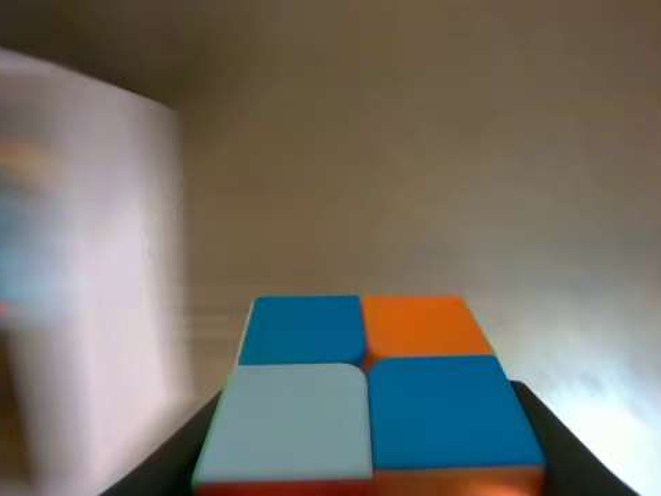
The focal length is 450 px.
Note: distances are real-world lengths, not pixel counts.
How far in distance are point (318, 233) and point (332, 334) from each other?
0.191 meters

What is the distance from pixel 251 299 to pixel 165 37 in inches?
6.53

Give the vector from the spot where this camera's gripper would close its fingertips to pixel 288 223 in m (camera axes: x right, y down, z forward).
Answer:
(-0.031, -0.049, 0.184)

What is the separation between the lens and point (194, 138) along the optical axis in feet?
0.907

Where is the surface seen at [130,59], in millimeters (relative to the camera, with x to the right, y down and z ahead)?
(-120, -113, 274)

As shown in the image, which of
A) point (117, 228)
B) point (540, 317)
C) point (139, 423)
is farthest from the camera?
point (540, 317)

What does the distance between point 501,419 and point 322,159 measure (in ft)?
0.726

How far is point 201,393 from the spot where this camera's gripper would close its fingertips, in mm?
231

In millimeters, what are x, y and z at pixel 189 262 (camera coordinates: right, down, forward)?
(-89, 9, 287)

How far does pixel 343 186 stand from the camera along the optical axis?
0.892ft

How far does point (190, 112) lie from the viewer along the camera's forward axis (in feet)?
0.901

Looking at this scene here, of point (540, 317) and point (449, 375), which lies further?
point (540, 317)

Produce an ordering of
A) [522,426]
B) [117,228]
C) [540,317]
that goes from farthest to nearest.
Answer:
[540,317] > [117,228] > [522,426]

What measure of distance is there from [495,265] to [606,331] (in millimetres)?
82

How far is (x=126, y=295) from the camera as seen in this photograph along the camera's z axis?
0.755ft

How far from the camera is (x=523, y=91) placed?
25.4 centimetres

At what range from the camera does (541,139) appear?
257mm

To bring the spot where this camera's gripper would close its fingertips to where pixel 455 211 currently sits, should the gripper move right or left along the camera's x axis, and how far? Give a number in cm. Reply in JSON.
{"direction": "right", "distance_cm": 7.1}

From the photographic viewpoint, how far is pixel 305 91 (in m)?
0.266

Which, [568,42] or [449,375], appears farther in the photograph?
[568,42]

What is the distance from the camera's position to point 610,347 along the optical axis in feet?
0.884

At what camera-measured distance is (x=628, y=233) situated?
0.850ft

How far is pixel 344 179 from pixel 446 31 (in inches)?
4.10

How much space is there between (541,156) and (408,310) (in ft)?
0.686

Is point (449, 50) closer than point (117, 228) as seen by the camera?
No

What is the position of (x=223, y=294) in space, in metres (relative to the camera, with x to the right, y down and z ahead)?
(-0.067, 0.029, 0.288)

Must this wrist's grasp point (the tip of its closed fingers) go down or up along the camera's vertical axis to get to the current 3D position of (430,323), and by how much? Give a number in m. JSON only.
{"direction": "up", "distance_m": 0.019}
